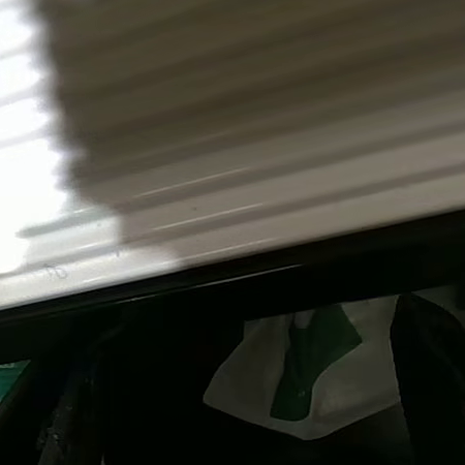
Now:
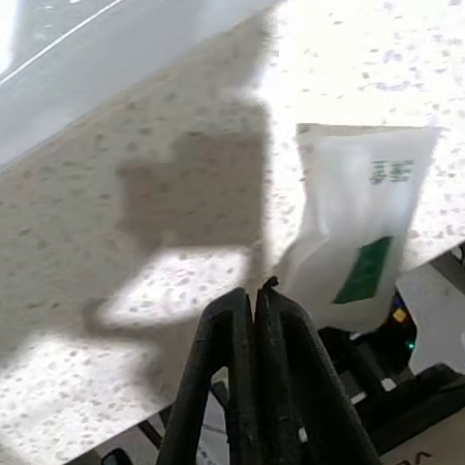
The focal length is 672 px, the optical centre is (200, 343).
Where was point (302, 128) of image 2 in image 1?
out of view
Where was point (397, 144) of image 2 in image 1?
out of view
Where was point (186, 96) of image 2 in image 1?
out of view
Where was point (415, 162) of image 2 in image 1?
out of view
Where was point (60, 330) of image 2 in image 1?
out of view
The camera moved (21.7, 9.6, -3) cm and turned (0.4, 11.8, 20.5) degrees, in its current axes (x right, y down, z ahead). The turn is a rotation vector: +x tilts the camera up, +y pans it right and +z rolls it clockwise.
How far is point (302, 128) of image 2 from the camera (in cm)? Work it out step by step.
Same point in image 1: out of view, so can't triangulate
Estimated depth ≈ 26.8 cm
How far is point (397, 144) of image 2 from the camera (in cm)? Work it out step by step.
Same point in image 1: out of view, so can't triangulate
Estimated depth ≈ 26.3 cm
